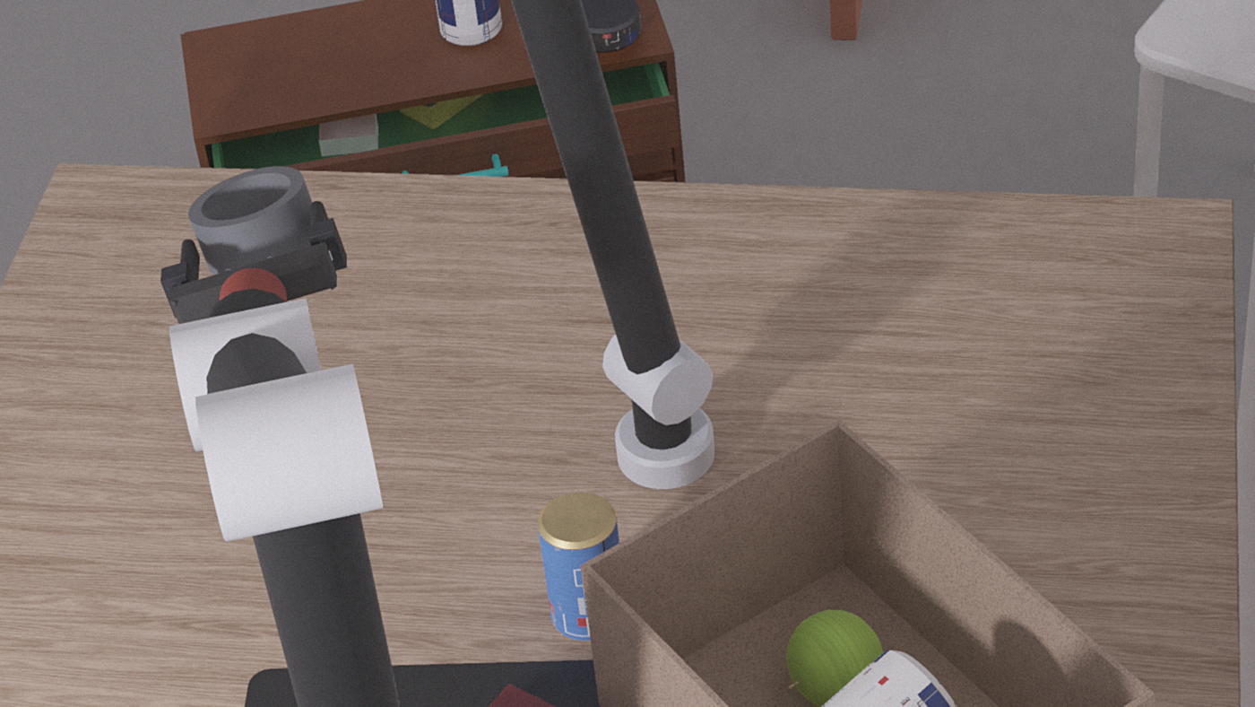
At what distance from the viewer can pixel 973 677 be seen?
91.31 inches

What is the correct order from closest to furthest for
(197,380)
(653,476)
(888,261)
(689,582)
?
(197,380) < (689,582) < (653,476) < (888,261)

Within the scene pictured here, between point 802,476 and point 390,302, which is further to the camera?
point 390,302

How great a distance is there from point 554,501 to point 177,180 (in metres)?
0.75

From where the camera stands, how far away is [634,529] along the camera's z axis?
8.167ft

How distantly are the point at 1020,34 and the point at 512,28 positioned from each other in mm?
943

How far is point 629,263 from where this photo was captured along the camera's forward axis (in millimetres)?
2344

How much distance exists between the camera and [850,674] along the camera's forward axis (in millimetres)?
2262

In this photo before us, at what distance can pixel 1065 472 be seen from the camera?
249.8 cm

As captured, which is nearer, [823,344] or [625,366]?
[625,366]

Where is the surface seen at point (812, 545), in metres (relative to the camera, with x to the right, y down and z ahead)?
(0.158, 0.164, 2.391)

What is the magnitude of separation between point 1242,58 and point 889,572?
1110mm

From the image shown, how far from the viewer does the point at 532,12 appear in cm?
214.0

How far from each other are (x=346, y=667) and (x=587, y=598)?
35.9 cm

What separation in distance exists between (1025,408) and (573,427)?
0.41 metres

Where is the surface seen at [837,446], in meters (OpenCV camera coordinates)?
(0.175, 0.077, 2.336)

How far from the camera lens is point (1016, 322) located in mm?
2648

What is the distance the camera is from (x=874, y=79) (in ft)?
13.12

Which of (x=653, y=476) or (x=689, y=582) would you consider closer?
(x=689, y=582)

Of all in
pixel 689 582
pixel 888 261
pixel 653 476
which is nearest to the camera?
pixel 689 582

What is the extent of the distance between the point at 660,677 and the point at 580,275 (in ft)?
2.14

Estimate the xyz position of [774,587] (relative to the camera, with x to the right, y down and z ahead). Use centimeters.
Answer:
(12.5, 19.9, 239.1)

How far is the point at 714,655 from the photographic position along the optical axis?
2.37 m
